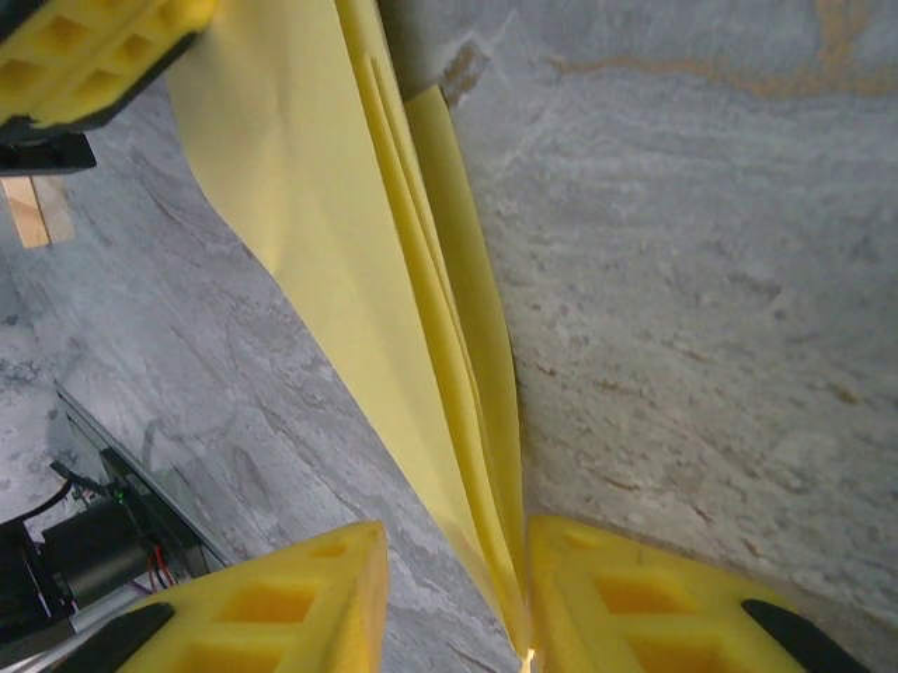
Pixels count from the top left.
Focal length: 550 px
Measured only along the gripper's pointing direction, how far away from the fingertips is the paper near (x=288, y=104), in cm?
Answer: approximately 5 cm
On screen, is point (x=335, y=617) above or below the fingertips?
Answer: below
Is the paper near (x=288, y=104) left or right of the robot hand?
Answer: left
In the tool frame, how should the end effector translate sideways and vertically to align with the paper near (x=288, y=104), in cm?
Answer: left 3 cm, up 7 cm
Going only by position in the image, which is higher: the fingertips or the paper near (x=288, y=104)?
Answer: the paper near (x=288, y=104)
